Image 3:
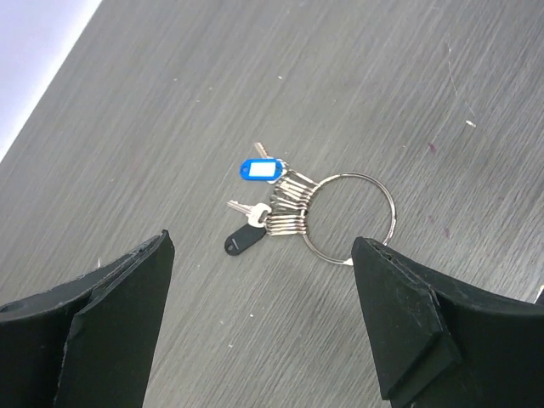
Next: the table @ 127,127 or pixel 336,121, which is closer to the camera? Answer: pixel 336,121
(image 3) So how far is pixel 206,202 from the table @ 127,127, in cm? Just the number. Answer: 18.0
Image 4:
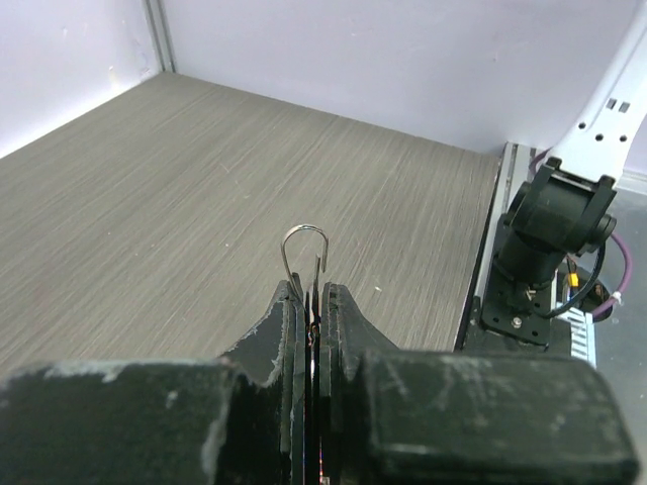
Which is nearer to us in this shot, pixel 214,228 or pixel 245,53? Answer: pixel 214,228
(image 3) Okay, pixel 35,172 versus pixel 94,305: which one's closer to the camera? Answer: pixel 94,305
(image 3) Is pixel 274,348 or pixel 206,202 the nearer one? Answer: pixel 274,348
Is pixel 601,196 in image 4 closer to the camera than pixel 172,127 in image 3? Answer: yep
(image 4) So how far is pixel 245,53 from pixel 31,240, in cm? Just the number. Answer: 51.5
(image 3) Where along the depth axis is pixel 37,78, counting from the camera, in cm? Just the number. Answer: 55.9
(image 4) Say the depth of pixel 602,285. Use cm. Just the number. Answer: 47.0
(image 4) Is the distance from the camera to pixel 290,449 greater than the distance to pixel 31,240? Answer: nope
